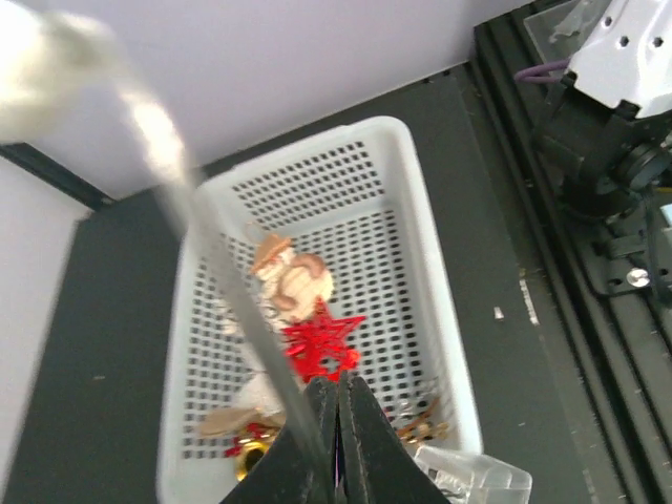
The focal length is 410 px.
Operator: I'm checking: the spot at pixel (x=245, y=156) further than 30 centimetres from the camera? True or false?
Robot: true
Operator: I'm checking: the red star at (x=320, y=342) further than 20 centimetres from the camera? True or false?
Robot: true
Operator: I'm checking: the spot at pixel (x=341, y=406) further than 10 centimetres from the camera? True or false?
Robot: false
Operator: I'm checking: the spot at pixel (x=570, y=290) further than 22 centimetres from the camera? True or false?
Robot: true
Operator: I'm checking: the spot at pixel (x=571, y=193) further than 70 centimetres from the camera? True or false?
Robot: false
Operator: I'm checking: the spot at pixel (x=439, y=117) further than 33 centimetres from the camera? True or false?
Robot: true
